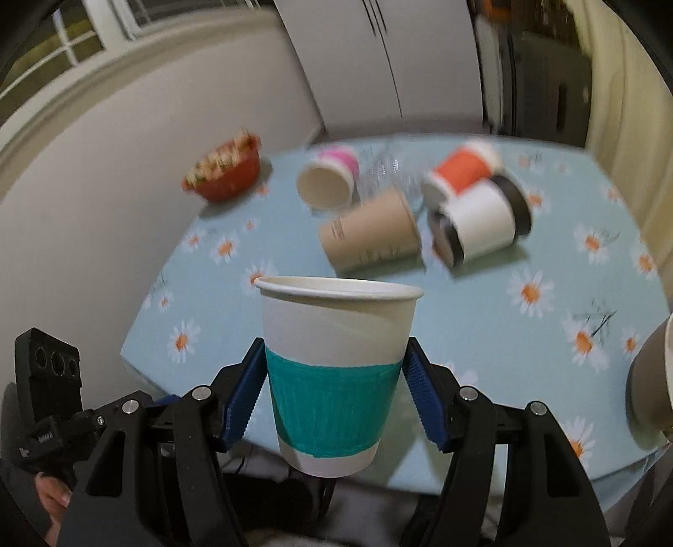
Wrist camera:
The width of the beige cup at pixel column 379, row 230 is 0.056 meters.
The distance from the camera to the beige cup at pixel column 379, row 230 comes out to 0.223 meters.
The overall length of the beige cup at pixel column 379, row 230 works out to 0.087 meters.
